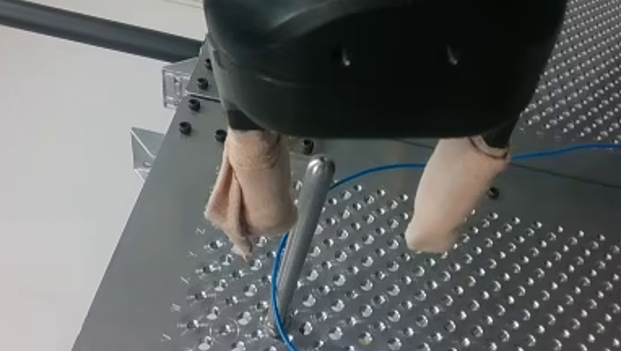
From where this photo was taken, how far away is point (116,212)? approximately 116.5 centimetres
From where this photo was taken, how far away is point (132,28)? approximately 53.7 centimetres
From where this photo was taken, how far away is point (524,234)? approximately 41.0 centimetres
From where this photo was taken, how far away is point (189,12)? approximately 167.4 centimetres
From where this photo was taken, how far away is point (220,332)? approximately 31.1 centimetres
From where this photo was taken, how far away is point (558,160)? approximately 48.4 centimetres
